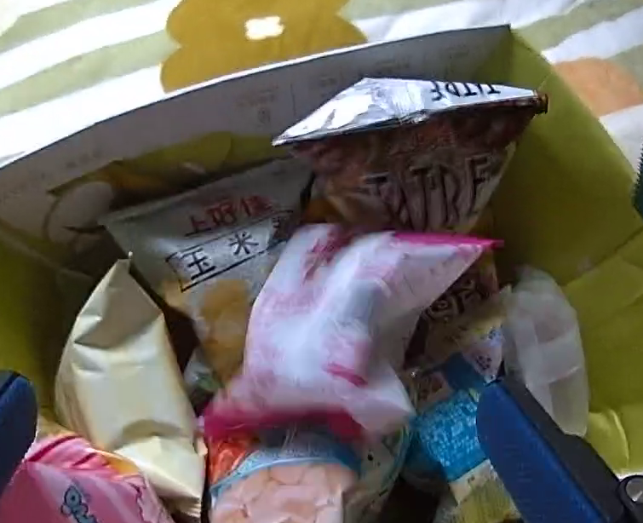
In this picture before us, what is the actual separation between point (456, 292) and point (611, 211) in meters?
0.09

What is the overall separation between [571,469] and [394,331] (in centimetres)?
12.1

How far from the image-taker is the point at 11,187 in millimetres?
224

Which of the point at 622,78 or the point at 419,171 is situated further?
the point at 622,78

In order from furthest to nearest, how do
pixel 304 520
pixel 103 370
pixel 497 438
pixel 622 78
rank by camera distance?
pixel 622 78 → pixel 103 370 → pixel 304 520 → pixel 497 438

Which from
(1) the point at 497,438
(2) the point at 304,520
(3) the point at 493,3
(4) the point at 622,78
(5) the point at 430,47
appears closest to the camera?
(1) the point at 497,438

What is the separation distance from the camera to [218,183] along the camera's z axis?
10.67 inches

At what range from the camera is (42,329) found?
267 millimetres

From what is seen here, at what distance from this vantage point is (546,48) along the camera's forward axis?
2.091 ft

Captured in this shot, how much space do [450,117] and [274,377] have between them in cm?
12.7

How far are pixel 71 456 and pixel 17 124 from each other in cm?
58.4

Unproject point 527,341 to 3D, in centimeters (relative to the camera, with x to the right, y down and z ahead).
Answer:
(9.1, 3.6, 21.6)

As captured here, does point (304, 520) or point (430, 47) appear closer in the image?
point (304, 520)

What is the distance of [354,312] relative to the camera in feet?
0.62

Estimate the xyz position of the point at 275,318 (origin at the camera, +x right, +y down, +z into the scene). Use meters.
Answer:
(-0.018, 0.023, 0.206)

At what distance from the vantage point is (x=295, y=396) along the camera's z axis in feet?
0.62

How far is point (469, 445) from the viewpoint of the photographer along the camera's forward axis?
208mm

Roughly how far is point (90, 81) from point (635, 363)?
67.4 cm

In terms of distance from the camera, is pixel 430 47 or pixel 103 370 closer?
pixel 103 370

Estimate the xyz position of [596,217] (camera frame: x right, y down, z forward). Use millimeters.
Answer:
(140, -20, 240)

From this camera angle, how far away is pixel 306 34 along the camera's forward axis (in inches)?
25.51

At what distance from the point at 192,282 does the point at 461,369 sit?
0.431 ft

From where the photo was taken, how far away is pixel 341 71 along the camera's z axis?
242 millimetres
